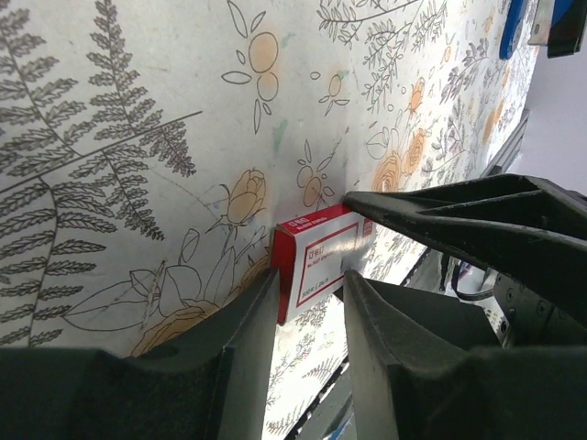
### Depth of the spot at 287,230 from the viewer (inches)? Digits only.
5.7

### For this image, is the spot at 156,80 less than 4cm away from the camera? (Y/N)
N.

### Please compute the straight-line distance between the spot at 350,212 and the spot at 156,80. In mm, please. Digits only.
103

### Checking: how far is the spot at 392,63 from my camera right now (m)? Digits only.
0.183

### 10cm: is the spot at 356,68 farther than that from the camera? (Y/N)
Y.

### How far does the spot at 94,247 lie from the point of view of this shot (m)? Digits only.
0.091

